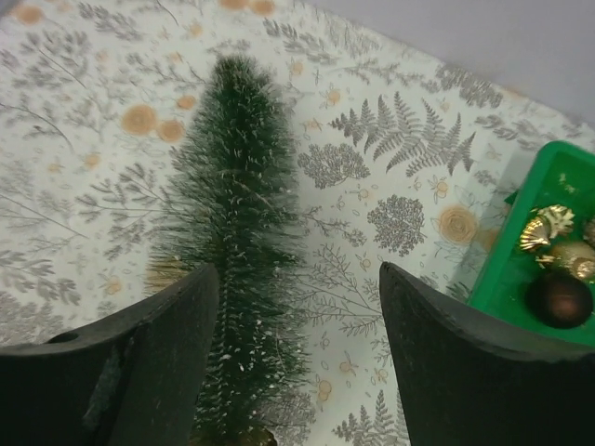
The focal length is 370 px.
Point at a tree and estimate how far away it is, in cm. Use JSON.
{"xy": [234, 222], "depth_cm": 36.4}
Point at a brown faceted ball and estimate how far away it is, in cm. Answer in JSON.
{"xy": [559, 299], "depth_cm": 29.7}
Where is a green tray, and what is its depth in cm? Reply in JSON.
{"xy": [561, 178], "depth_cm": 34.2}
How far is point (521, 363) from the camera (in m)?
0.053
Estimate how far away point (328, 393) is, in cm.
31.5
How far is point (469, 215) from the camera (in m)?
0.365
